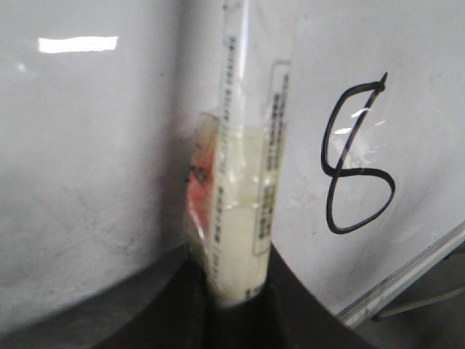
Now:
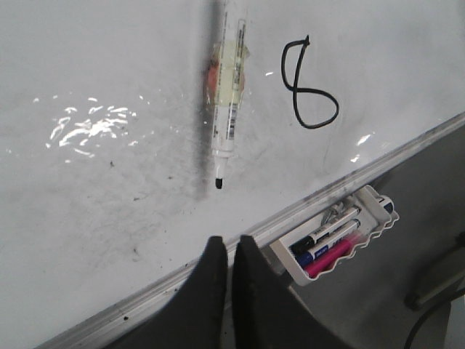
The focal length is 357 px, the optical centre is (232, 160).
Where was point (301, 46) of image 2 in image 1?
[370, 93]
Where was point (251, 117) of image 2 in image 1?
hidden
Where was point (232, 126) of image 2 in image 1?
hidden
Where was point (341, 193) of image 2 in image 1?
[360, 319]
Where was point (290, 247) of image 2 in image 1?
hidden
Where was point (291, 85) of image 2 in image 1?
[333, 165]
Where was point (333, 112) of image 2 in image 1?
[384, 201]
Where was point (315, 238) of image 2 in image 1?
hidden
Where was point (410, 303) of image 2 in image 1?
hidden
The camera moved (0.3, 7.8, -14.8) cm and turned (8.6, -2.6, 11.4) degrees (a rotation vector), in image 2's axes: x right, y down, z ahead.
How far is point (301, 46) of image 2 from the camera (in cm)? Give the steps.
In image 1: (370, 93)
Lens distortion: small
Without the rotation = (370, 93) rotated by (-8.6, 2.6, -11.4) degrees = (375, 119)
Shift in x = 375 - 301 = 74 px
Pixels from centre = 375 - 232 = 143 px
Depth = (focal length · move right - pixels from centre · move ahead) / shift = (357 · 0.3 - 143 · (-14.8)) / 74 = (107.1 - (-2116.4)) / 74 = 2223.5 / 74 = 30.0 cm
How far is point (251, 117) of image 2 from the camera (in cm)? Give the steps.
In image 1: hidden, so can't triangulate
Depth by eye ≈ 27.5 cm
